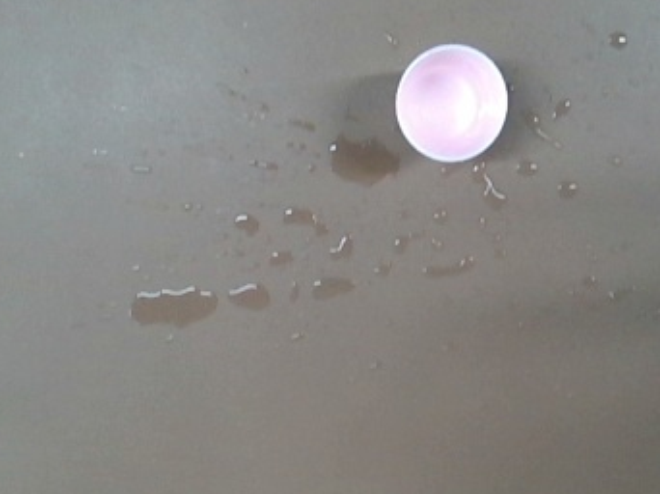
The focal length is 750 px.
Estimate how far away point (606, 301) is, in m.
0.631
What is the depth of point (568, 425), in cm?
65.7
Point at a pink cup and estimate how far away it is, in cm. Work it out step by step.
Position in the image: (450, 93)
Edges: (451, 45), (451, 161)
Size in pixels = 161 - 45 = 116 px
Physical size ≈ 8.5 cm
Distance from the camera = focal length · physical size / size in pixels = 750 · 8.5 / 116 = 55.0 cm
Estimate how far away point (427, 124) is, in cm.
58.3
